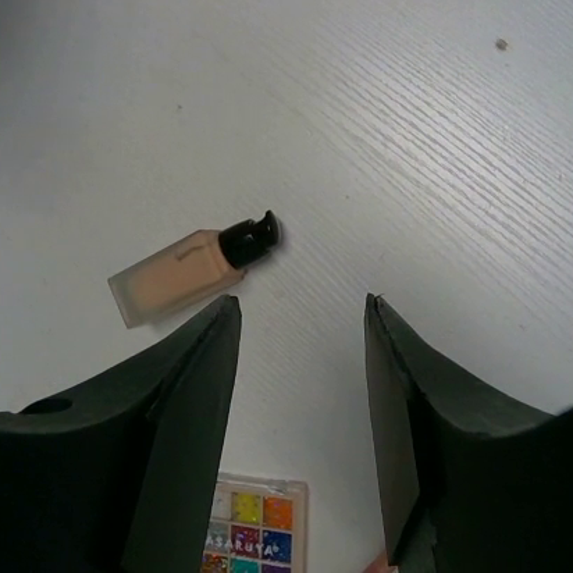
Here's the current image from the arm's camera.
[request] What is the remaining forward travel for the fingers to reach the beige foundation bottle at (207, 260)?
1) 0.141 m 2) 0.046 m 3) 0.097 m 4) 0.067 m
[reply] 3) 0.097 m
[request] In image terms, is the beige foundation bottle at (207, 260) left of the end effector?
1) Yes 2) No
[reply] 1) Yes
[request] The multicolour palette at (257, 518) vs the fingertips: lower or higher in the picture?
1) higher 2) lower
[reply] 2) lower
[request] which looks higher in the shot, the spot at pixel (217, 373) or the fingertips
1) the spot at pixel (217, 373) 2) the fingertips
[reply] 2) the fingertips
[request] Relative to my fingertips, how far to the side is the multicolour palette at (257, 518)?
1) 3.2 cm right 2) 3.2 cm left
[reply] 2) 3.2 cm left
